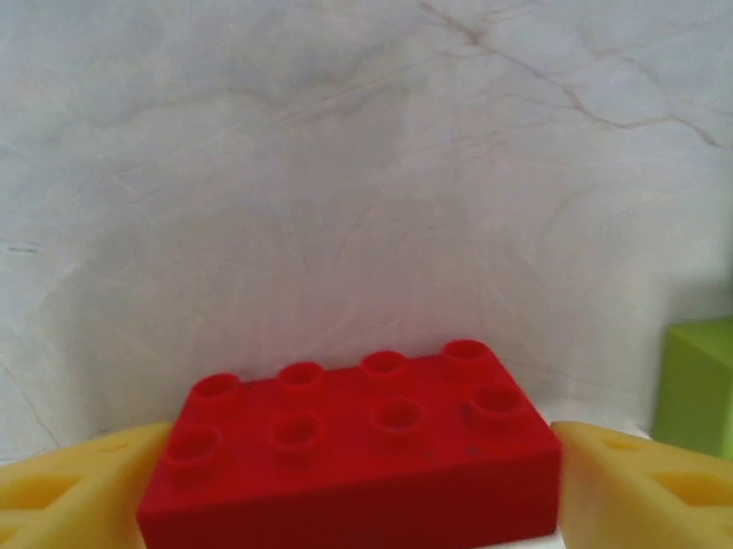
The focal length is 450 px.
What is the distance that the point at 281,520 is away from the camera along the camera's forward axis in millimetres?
67

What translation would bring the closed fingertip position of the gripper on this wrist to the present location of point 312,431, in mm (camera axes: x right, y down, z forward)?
(-9, -9, -17)

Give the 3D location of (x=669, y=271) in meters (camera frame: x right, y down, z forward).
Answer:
(0.065, -0.001, 0.094)

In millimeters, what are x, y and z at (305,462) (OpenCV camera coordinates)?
(-8, 29, 70)

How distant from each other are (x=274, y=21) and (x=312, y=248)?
0.126 ft

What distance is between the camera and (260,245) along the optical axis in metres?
0.08

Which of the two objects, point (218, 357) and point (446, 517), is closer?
point (446, 517)

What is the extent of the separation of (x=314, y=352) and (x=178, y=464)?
0.03 m

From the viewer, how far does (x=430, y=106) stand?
0.256 feet

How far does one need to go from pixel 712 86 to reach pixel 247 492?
0.349 feet

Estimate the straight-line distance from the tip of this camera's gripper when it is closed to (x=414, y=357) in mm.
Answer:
21

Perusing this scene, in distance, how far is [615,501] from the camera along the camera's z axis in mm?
69

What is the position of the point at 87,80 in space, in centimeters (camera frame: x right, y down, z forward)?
(-4.4, -3.2, 7.2)

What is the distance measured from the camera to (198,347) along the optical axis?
0.09m

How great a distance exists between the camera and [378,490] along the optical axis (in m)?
0.07

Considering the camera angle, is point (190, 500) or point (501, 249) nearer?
point (190, 500)

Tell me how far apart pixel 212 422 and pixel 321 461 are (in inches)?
0.93

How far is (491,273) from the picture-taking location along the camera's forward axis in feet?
0.30

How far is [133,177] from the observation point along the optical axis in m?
0.08

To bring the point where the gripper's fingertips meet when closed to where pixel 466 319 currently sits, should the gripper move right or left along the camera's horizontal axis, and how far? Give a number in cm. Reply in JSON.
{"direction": "right", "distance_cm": 2.1}

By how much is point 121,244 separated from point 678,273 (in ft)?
0.37

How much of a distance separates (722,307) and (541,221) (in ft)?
0.16

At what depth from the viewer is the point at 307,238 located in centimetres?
8.4
